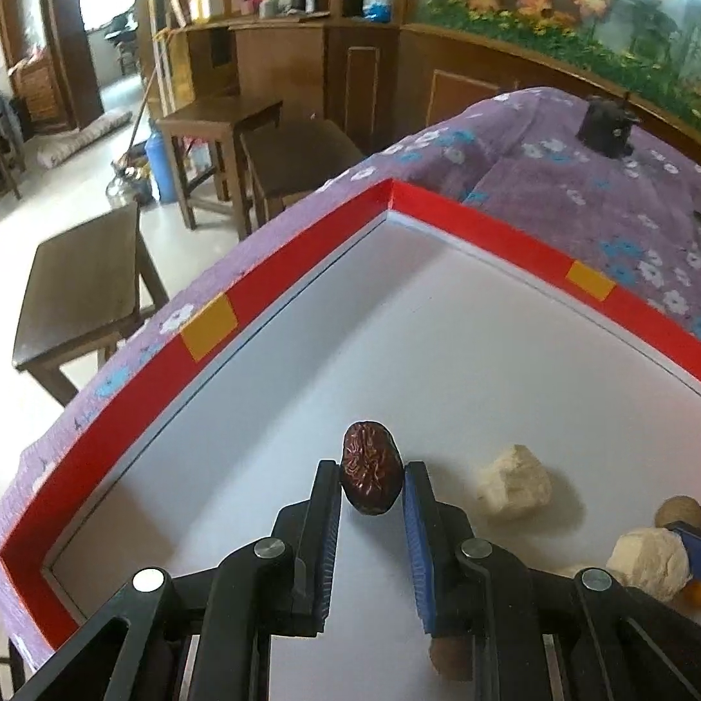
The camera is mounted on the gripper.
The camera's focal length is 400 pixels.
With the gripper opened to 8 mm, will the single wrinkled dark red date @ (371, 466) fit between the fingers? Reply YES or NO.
NO
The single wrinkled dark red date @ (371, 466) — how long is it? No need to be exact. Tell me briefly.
Roughly 30 mm at its longest.
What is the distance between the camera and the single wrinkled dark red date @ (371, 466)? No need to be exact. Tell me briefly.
About 117 mm.
